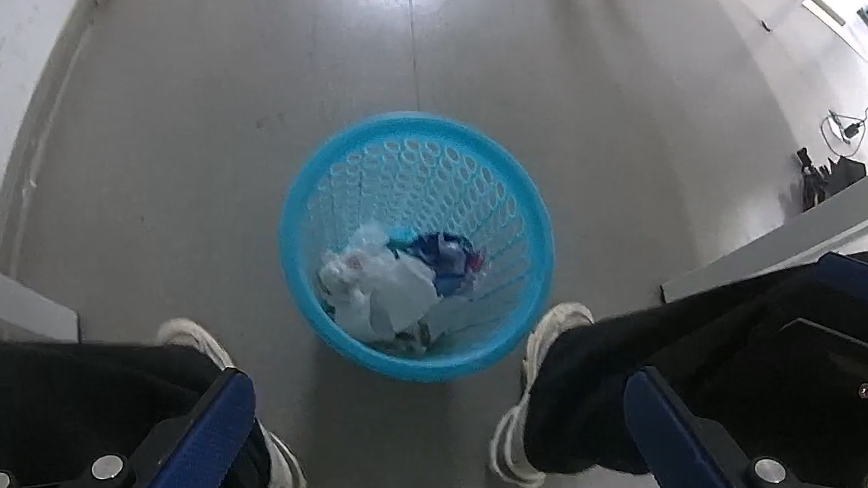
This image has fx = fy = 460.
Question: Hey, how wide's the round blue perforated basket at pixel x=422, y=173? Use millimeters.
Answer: 270 millimeters

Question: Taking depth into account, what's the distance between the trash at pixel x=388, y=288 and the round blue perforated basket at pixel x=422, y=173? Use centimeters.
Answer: 14.7 centimeters

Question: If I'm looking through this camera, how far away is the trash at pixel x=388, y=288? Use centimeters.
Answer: 56.4 centimeters

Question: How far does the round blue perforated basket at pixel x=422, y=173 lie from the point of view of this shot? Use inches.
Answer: 21.5 inches

